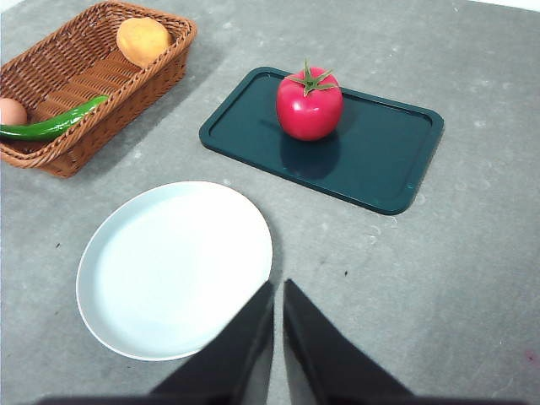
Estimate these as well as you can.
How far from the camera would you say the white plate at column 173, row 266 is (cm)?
37.3 centimetres
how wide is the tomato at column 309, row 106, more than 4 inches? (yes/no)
no
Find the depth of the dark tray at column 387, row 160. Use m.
0.431 metres
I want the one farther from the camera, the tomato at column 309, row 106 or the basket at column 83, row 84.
the basket
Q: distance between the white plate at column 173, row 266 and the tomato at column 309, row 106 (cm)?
21.6 centimetres
